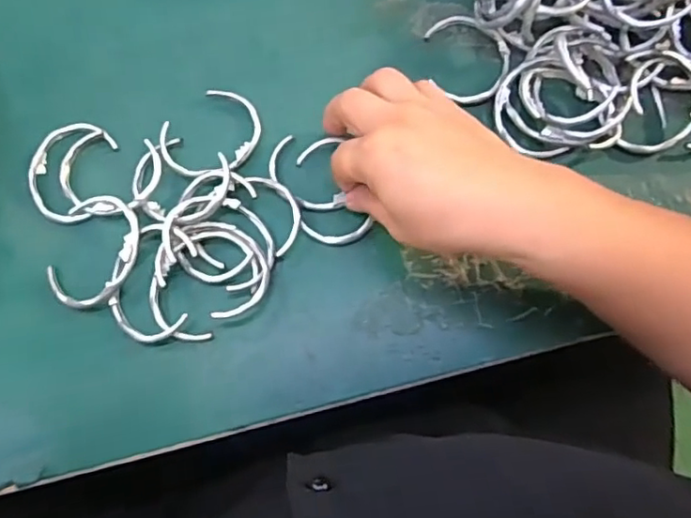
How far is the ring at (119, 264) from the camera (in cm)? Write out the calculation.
Edge pixels: (127, 204), (67, 307)
Physical size ≈ 7.2 cm
Size in pixels = √((127 - 67)² + (307 - 204)²) = 119 px
Focal length ≈ 580 px
Depth = focal length · physical size / size in pixels = 580 · 7.2 / 119 = 35.1 cm
